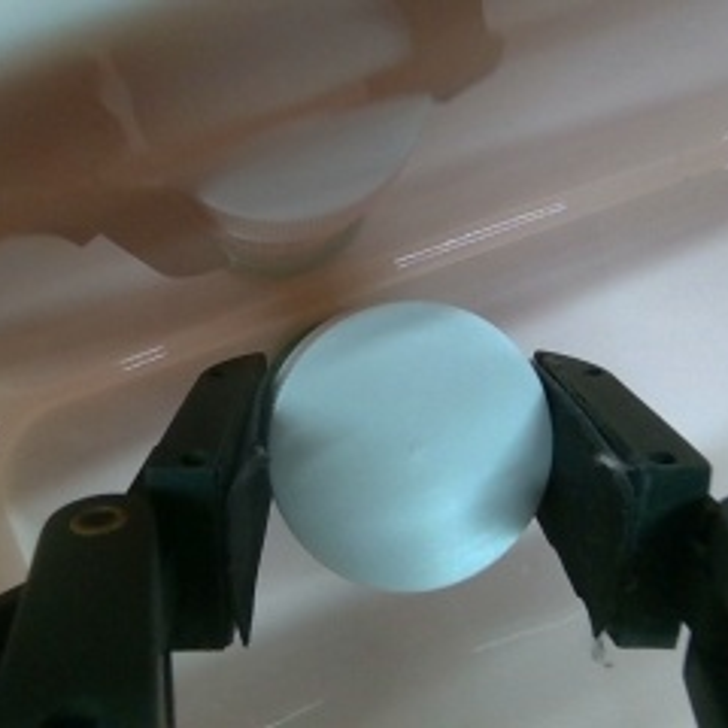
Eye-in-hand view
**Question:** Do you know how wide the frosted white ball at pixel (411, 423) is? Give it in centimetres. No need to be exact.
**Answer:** I'd estimate 4 cm.

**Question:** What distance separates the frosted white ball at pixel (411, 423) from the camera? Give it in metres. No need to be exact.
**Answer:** That's 0.09 m.

